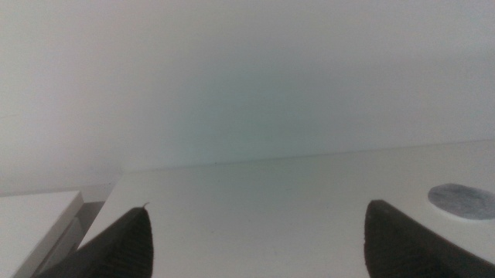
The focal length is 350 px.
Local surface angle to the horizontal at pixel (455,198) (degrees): 2
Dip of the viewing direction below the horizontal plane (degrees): 21
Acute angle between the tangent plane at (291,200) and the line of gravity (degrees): 90
